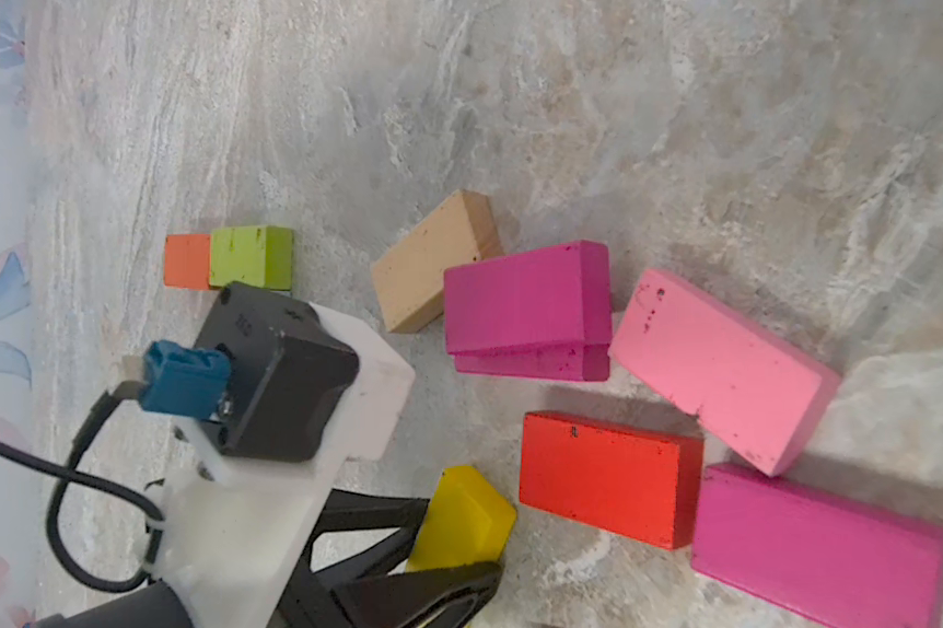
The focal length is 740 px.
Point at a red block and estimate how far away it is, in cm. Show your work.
Location: (612, 475)
Endpoints: (599, 527), (617, 425)
Size in the image = √((617 - 599)² + (527 - 425)²) = 104 px
Physical size ≈ 3.1 cm
Distance from the camera = focal length × physical size / size in the image = 740 × 3.1 / 104 = 22.1 cm
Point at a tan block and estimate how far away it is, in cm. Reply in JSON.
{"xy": [458, 237], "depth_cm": 27.6}
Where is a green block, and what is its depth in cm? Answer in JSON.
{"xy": [255, 252], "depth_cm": 37.4}
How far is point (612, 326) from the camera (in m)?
0.247
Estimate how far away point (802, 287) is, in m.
0.204
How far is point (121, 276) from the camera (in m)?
0.532
